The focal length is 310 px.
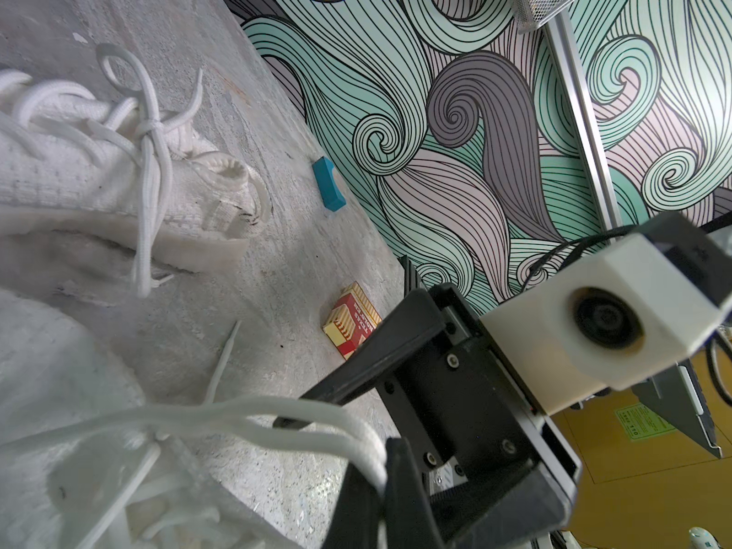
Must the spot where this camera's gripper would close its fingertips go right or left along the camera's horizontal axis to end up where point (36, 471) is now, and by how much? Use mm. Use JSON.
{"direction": "left", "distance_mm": 122}

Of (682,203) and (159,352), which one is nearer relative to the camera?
(159,352)

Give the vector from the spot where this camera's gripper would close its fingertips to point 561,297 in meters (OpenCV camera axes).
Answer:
(0.069, -0.044, 0.019)

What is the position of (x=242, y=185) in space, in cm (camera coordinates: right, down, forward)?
(-7.6, -5.1, 19.5)

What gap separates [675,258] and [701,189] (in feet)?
2.534

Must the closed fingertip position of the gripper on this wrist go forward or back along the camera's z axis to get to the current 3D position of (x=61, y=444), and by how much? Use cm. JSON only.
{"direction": "forward", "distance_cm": 2.4}

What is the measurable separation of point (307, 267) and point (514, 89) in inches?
19.63

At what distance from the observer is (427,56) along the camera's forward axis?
548 millimetres

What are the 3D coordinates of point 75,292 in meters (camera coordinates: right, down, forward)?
(-0.153, 0.009, 0.170)

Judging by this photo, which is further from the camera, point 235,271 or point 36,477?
point 235,271

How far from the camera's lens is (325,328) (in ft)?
1.103

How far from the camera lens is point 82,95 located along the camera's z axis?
5.93 inches

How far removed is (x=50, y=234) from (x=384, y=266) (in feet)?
1.539

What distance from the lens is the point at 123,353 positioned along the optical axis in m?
0.175

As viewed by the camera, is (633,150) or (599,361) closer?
(599,361)

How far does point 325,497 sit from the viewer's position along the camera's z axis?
24.5cm

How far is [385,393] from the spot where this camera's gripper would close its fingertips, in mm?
82

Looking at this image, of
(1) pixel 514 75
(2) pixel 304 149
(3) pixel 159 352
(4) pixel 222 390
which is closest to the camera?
(3) pixel 159 352

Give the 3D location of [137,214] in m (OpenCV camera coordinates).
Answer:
(-0.117, -0.029, 0.164)

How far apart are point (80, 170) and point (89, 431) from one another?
10.4 centimetres

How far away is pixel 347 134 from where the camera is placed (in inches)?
24.71

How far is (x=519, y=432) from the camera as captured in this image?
129 mm

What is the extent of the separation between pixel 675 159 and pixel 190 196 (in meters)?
0.815

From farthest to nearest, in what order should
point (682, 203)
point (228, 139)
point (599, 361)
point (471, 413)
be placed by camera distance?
point (682, 203), point (228, 139), point (471, 413), point (599, 361)

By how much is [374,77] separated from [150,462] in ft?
2.013

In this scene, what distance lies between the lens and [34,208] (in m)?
0.139

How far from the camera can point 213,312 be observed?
0.769ft
